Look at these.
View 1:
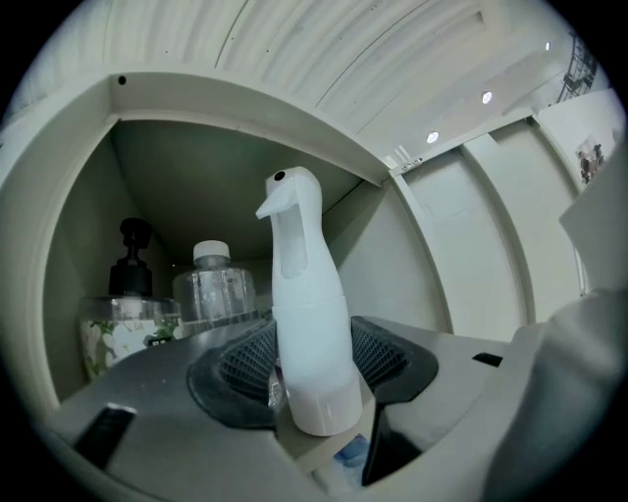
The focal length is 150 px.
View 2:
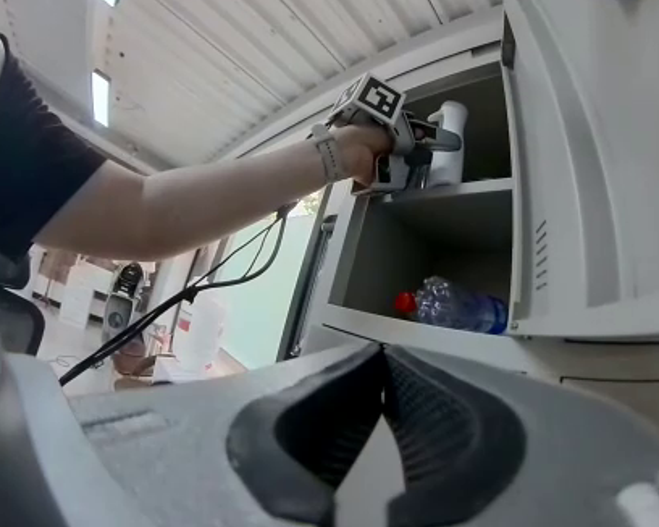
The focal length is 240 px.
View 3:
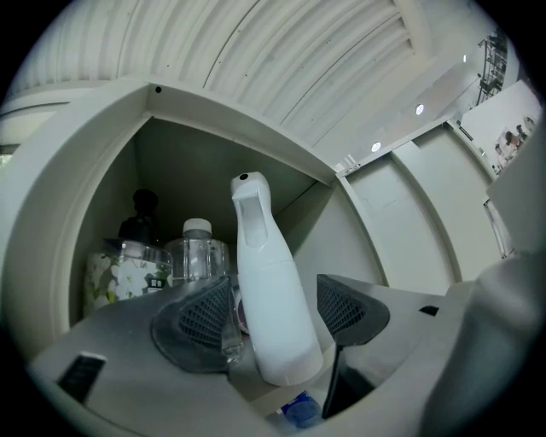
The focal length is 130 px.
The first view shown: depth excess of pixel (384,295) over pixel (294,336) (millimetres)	106
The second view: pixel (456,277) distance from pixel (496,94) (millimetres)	449
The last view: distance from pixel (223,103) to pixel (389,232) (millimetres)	236
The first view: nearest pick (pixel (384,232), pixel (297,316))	pixel (297,316)
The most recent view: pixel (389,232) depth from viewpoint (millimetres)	140
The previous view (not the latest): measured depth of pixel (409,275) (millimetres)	545
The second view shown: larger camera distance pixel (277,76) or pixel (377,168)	pixel (277,76)
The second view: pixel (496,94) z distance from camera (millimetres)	314
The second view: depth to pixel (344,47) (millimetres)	1221
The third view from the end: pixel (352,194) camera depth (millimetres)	218
